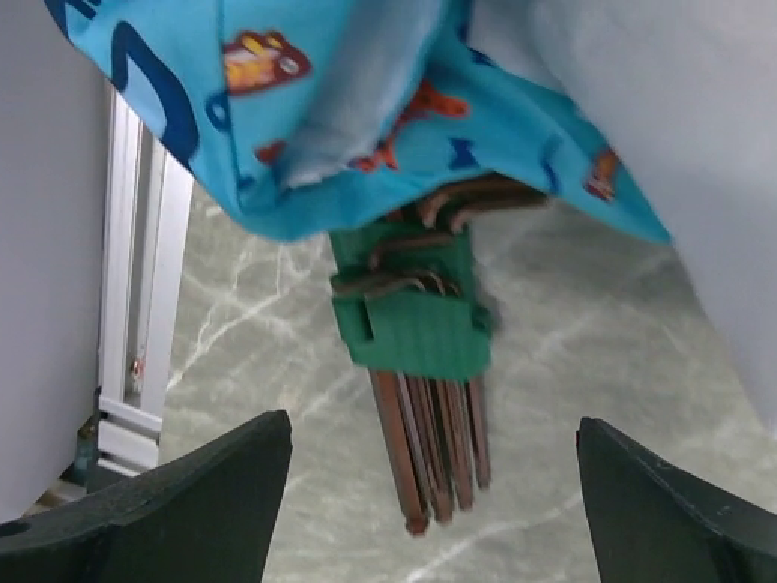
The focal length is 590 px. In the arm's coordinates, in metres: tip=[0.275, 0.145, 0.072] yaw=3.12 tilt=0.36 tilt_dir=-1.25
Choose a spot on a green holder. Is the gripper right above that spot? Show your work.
Green holder: pixel (414, 317)
Spot straight below the gripper: (457, 337)
Gap right in the image ≈ -0.014 m
Gap up in the image ≈ 0.008 m
Image right, in the arm's axes = (cos(yaw), sin(yaw)) = (cos(3.12), sin(3.12)) = (-1.000, 0.022)
Image up, in the arm's axes = (-sin(yaw), cos(yaw)) = (-0.022, -1.000)
Move = gap right × image right + gap up × image up = -0.014 × (-1.000, 0.022) + 0.008 × (-0.022, -1.000) = (0.014, -0.008) m
Target = tip + move = (0.275, 0.145) + (0.014, -0.008) = (0.289, 0.137) m
Length of the move = √(0.014² + (-0.008)²) = 0.016 m
Lined up (within 0.02 m)? 0.016 < 0.02, so yes
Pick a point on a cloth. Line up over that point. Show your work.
Cloth: pixel (353, 114)
Spot straight below the gripper: (457, 337)
Gap right in the image ≈ -0.014 m
Gap up in the image ≈ 0.075 m
Image right, in the arm's axes = (cos(yaw), sin(yaw)) = (cos(3.12), sin(3.12)) = (-1.000, 0.022)
Image up, in the arm's axes = (-sin(yaw), cos(yaw)) = (-0.022, -1.000)
Move = gap right × image right + gap up × image up = -0.014 × (-1.000, 0.022) + 0.075 × (-0.022, -1.000) = (0.012, -0.075) m
Target = tip + move = (0.275, 0.145) + (0.012, -0.075) = (0.287, 0.070) m
Length of the move = √(0.012² + (-0.075)²) = 0.076 m
Lined up before moving (within 0.02 m)? 0.076 ≥ 0.02, so no
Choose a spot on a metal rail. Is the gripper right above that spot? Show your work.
Metal rail: pixel (134, 263)
Spot straight below the gripper: (457, 337)
Gap right in the image ≈ -0.137 m
Gap up in the image ≈ 0.003 m
Image right, in the arm's axes = (cos(yaw), sin(yaw)) = (cos(3.12), sin(3.12)) = (-1.000, 0.022)
Image up, in the arm's axes = (-sin(yaw), cos(yaw)) = (-0.022, -1.000)
Move = gap right × image right + gap up × image up = -0.137 × (-1.000, 0.022) + 0.003 × (-0.022, -1.000) = (0.137, -0.006) m
Target = tip + move = (0.275, 0.145) + (0.137, -0.006) = (0.412, 0.139) m
Length of the move = √(0.137² + (-0.006)²) = 0.137 m
Lined up (within 0.02 m)? 0.137 ≥ 0.02, so no
